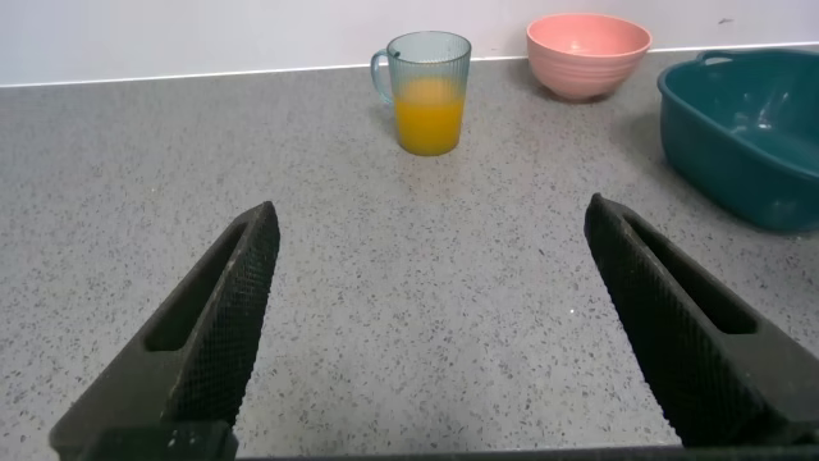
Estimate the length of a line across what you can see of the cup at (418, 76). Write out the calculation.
Physical span ≈ 13.1 cm
Edge pixels: (409, 151), (424, 30)
Span in the image = √((424 − 409)² + (151 − 30)²) = 122 px
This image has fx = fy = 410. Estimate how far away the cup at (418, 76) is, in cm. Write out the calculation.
Depth = focal length × physical span ÷ span in the image = 410 × 13.1 ÷ 122 = 44.0 cm
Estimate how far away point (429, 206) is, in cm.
40.1
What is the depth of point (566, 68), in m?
0.485
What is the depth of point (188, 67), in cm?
64.2
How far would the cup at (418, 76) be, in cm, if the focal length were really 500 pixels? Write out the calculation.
Depth = focal length × physical span ÷ span in the image = 500 × 13.1 ÷ 122 = 53.7 cm
